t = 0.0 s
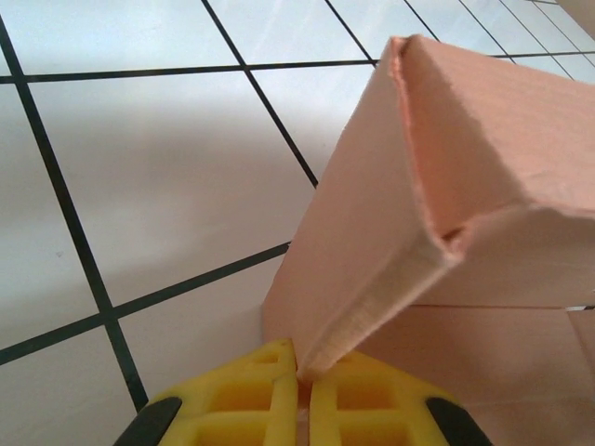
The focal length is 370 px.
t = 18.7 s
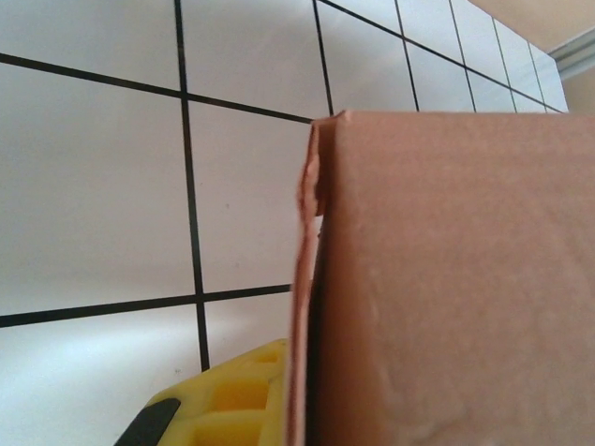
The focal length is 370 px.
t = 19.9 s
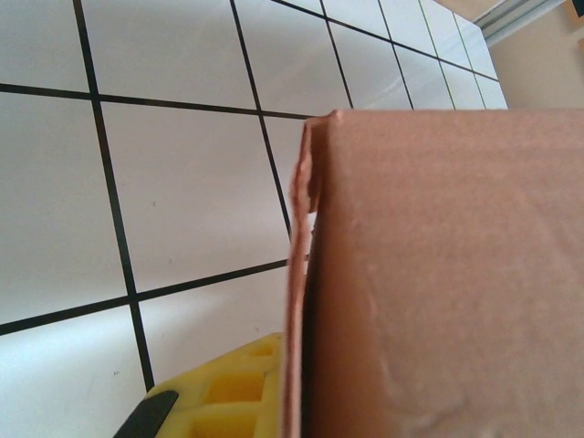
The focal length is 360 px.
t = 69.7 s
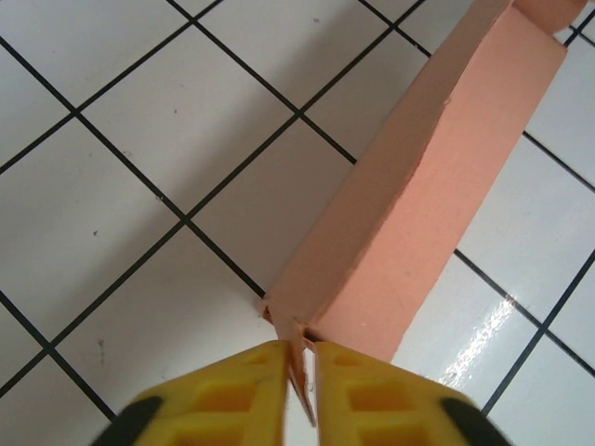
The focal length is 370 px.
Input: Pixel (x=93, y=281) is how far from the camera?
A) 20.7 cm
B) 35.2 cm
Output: A
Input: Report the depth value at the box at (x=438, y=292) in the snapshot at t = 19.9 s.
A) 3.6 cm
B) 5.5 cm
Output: B
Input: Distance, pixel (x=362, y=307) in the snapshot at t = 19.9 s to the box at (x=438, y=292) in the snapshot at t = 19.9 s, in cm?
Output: 1.2 cm.
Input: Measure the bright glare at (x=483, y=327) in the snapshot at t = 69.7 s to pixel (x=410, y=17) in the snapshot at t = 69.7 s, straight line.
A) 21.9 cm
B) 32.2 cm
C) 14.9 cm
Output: A
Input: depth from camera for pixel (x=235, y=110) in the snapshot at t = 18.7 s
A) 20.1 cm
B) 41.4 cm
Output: A
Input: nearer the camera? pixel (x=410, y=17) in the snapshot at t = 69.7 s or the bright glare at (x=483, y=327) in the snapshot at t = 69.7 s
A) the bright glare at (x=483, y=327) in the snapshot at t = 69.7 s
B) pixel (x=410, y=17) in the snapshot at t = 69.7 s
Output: A
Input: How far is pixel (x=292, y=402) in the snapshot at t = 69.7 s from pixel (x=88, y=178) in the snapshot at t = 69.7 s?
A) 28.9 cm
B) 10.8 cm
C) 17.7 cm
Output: C
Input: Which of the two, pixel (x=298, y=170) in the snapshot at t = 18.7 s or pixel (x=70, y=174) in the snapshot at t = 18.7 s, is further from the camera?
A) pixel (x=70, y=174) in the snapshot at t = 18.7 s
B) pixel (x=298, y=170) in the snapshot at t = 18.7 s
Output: B
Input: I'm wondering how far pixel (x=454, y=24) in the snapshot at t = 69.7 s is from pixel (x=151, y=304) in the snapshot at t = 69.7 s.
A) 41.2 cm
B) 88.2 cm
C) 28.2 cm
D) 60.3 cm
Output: C
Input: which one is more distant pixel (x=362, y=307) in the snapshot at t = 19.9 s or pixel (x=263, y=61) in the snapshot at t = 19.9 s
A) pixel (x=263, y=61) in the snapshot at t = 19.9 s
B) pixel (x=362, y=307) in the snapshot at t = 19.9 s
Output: A
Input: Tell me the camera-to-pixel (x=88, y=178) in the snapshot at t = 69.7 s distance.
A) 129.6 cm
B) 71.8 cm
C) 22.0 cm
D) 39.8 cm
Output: C
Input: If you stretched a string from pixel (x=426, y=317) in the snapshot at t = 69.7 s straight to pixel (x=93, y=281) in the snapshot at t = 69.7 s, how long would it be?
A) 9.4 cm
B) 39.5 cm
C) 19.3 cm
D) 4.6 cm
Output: C
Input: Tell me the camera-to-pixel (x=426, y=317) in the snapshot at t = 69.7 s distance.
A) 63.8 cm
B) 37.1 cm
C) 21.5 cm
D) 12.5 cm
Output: C
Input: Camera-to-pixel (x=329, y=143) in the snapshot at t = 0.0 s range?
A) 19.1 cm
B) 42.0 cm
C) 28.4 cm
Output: A
